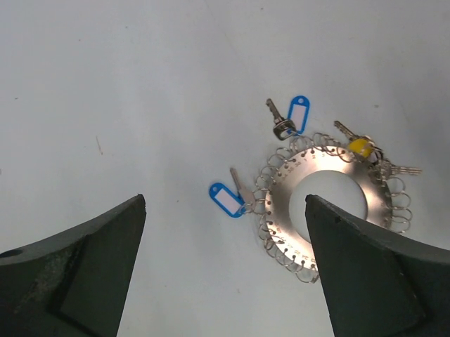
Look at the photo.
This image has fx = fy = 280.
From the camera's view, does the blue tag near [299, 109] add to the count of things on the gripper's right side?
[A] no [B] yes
B

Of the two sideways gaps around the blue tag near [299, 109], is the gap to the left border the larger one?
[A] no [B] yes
B

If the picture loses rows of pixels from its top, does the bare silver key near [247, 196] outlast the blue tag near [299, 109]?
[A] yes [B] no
A

